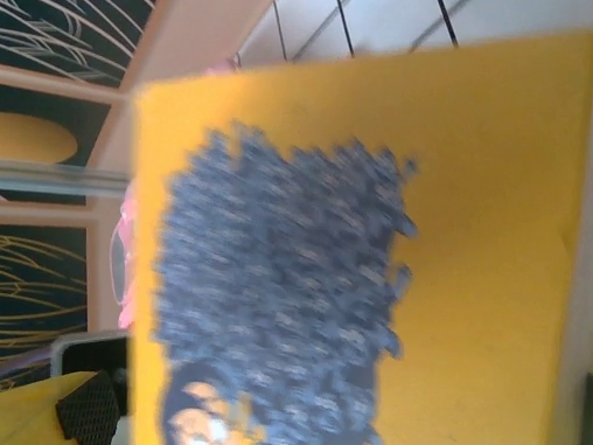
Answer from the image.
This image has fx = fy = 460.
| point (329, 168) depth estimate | 10 centimeters |
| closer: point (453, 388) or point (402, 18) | Point (453, 388) |
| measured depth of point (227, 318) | 12 centimeters |
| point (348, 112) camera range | 10 centimeters |
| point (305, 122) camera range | 11 centimeters |
